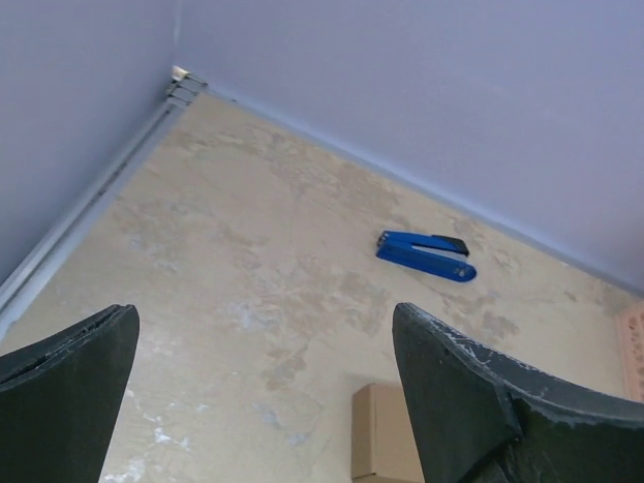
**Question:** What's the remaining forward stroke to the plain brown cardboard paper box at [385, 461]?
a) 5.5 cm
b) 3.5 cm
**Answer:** a) 5.5 cm

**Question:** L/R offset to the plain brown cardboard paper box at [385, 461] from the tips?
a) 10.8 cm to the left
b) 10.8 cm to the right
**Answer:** b) 10.8 cm to the right

